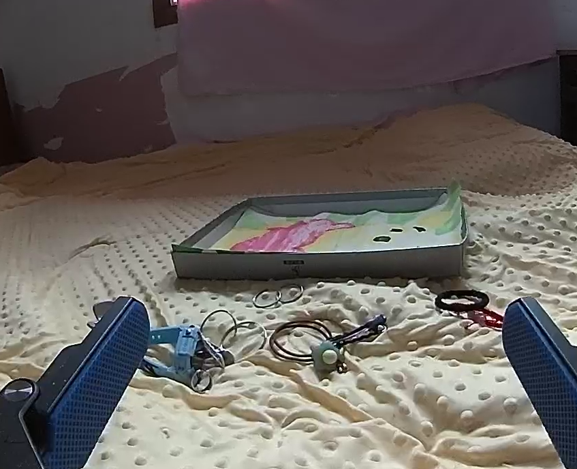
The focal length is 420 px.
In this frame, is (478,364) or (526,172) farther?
(526,172)

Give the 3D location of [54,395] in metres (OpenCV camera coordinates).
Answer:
(-0.047, 0.033, 0.070)

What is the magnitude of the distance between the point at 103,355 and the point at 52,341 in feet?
1.123

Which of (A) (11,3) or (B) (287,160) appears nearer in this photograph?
(B) (287,160)

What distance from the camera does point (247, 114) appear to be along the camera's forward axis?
1.452 metres

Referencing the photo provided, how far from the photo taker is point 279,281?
46.1 centimetres

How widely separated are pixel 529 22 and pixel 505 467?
1.383 m

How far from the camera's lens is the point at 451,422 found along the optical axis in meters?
0.248

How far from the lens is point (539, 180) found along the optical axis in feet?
2.228

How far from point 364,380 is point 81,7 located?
5.846 ft

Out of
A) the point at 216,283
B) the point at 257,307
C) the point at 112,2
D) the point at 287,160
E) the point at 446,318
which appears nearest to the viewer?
the point at 446,318

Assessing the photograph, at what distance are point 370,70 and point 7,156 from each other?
1.609 metres

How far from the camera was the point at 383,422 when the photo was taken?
25.7cm

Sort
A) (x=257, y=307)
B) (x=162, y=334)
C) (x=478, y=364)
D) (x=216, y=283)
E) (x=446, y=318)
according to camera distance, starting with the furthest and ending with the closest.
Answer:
(x=216, y=283), (x=257, y=307), (x=162, y=334), (x=446, y=318), (x=478, y=364)

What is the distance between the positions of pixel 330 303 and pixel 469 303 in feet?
0.435

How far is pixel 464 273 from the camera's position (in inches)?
16.94

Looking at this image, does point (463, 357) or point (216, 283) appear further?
point (216, 283)

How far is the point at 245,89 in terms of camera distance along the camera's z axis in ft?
4.605

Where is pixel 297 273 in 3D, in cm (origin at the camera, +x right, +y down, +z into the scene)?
(0.9, 4.2, 45.8)

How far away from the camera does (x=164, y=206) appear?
808 mm

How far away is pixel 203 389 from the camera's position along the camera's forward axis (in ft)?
1.035

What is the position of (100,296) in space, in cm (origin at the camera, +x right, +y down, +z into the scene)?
(-23.6, 8.3, 48.7)

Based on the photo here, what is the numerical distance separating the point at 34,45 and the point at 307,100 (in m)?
1.299
